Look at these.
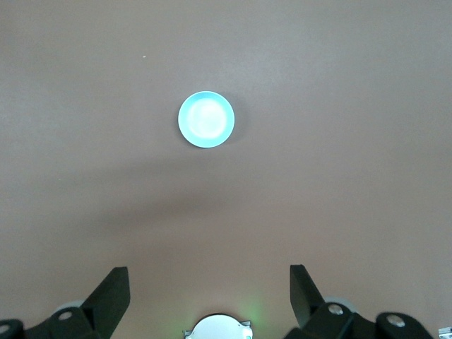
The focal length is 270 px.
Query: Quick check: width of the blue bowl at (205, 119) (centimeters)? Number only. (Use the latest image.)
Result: 12.4
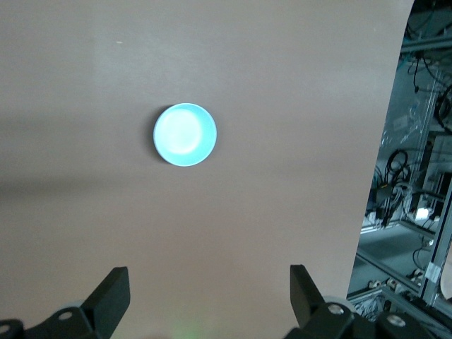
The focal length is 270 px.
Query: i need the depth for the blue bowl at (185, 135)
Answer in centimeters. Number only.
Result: 54.7
